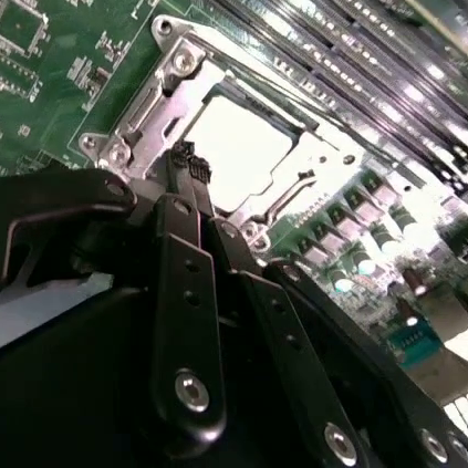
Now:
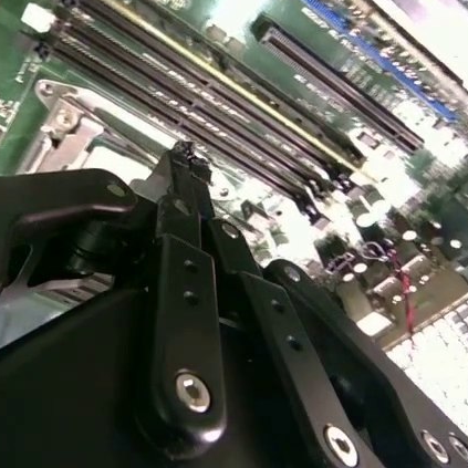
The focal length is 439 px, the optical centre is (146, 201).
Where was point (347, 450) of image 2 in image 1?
on the gripper
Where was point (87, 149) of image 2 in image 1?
[204, 100]
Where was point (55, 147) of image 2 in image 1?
[167, 96]
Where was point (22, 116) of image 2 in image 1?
[131, 60]
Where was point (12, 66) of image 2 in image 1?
out of view
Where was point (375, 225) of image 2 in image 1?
out of view
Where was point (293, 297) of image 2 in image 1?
on the gripper
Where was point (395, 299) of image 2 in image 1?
out of view
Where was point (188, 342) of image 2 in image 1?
on the gripper
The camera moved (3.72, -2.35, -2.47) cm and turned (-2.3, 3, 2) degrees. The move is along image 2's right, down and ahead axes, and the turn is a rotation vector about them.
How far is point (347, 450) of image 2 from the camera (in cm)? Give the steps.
In image 1: it moves with the camera, so can't triangulate
Depth by eye ≈ 6.4 cm
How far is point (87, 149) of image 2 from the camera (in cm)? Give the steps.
In image 1: (204, 100)
Lens distortion: small
Without the rotation = (204, 100) rotated by (2.3, -3, -2) degrees = (177, 80)
Shift in x = 177 - 87 = 90 px
Pixels from centre = 177 - 146 = 31 px
Depth = (focal length * move right - pixels from centre * move ahead) / shift = (439 * 3.72 - 31 * (-2.47)) / 90 = (1633.08 - (-76.57)) / 90 = 1709.65 / 90 = 19.0 cm
